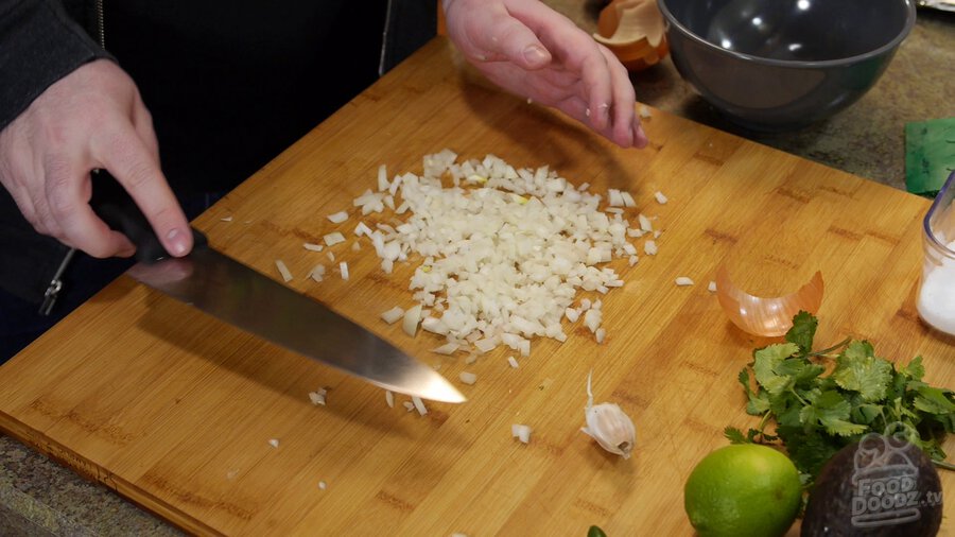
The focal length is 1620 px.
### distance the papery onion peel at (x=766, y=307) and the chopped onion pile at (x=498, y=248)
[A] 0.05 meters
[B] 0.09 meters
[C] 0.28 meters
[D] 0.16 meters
D

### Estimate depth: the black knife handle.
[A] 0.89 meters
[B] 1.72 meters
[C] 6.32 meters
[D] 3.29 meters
A

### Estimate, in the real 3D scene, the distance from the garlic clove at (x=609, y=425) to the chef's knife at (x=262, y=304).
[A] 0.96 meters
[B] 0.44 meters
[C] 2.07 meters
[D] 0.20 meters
D

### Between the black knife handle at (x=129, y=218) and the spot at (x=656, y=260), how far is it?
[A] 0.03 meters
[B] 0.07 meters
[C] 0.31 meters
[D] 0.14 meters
C

